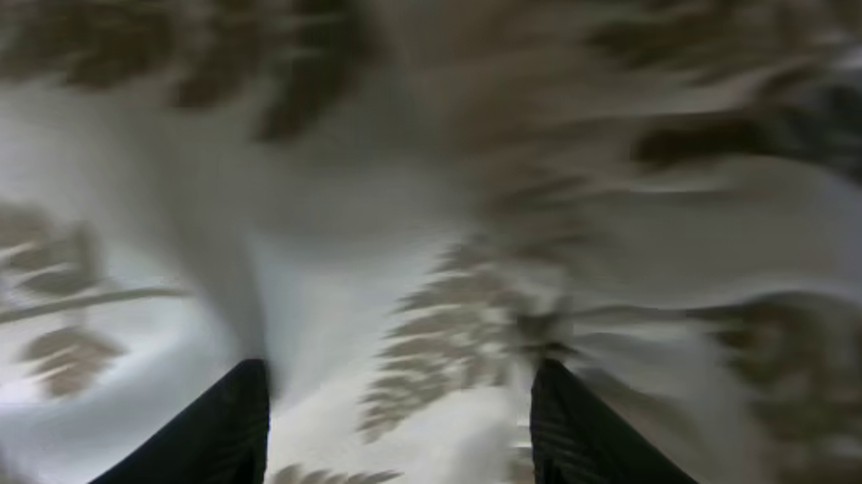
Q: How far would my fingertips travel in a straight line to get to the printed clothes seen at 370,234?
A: 3.0cm
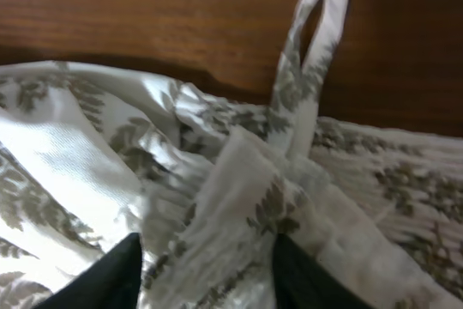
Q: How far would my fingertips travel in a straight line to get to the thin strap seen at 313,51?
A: 10.1cm
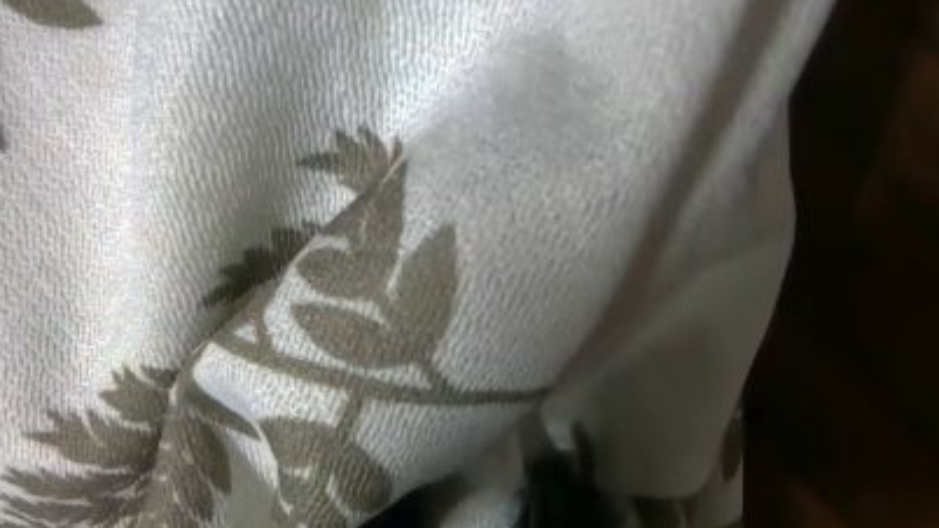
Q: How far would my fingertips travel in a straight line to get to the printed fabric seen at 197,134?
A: 5.7cm
